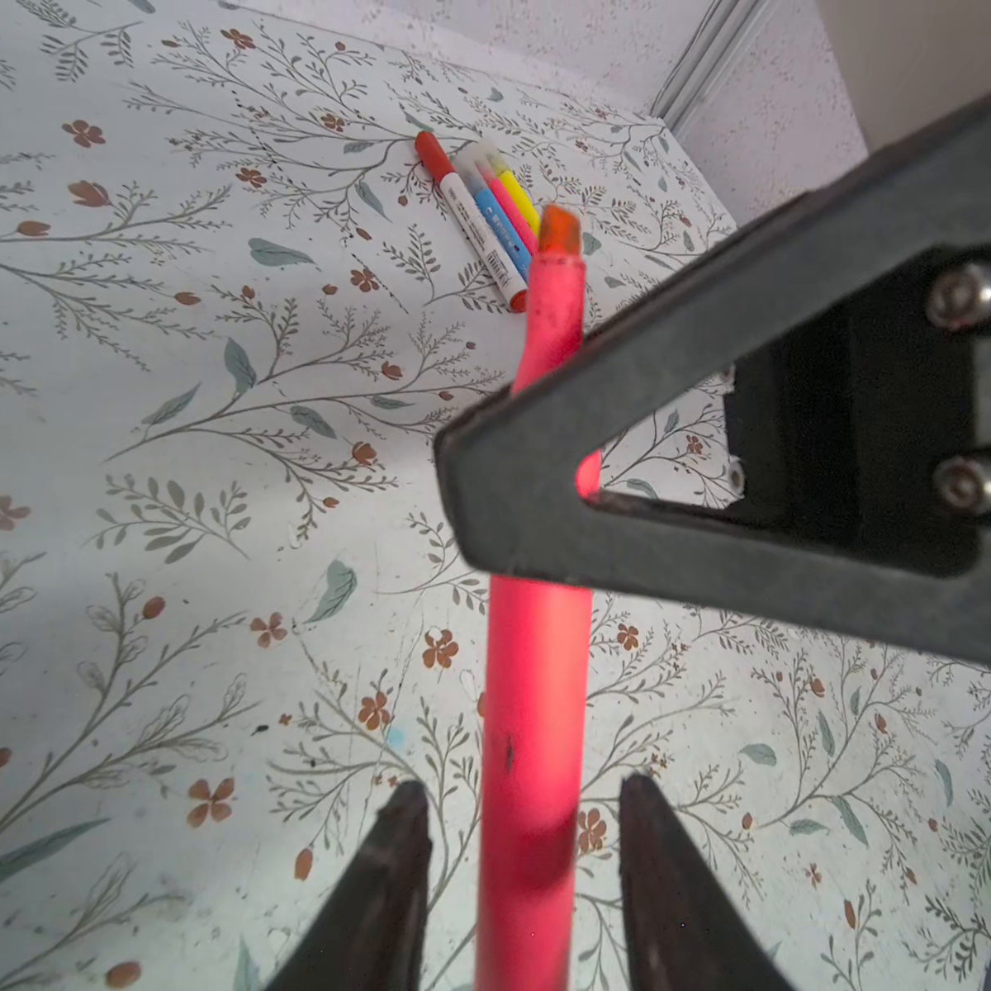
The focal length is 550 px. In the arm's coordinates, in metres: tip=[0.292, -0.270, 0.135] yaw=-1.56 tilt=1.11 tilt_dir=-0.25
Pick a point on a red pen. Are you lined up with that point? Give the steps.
Red pen: pixel (537, 658)
Spot straight below the gripper: (527, 810)
Gap right in the picture: about -0.010 m
Gap up in the picture: about 0.016 m
Picture right, in the arm's axes = (cos(yaw), sin(yaw)) = (cos(-1.56), sin(-1.56)) = (0.011, -1.000)
Picture up, in the arm's axes = (-sin(yaw), cos(yaw)) = (1.000, 0.011)
Move = gap right * picture right + gap up * picture up = -0.010 * (0.011, -1.000) + 0.016 * (1.000, 0.011) = (0.016, 0.010) m
Target = tip + move = (0.292, -0.270) + (0.016, 0.010) = (0.308, -0.260) m
Distance to move = sqrt(0.016^2 + 0.010^2) = 0.019 m
Lined up (within 0.02 m)? 0.019 < 0.02, so yes
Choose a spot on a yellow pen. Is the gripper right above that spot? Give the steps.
Yellow pen: pixel (492, 156)
Spot straight below the gripper: (527, 810)
Gap right in the picture: about 0.033 m, after correcting for the viewing angle (in raw pixels, the point is left of the landing spot)
Gap up in the picture: about 0.429 m
Picture right, in the arm's axes = (cos(yaw), sin(yaw)) = (cos(-1.56), sin(-1.56)) = (0.011, -1.000)
Picture up, in the arm's axes = (-sin(yaw), cos(yaw)) = (1.000, 0.011)
Move = gap right * picture right + gap up * picture up = 0.033 * (0.011, -1.000) + 0.429 * (1.000, 0.011) = (0.429, -0.028) m
Target = tip + move = (0.292, -0.270) + (0.429, -0.028) = (0.721, -0.298) m
Distance to move = sqrt(0.429^2 + (-0.028)^2) = 0.430 m
Lined up (within 0.02 m)? 0.430 >= 0.02, so no
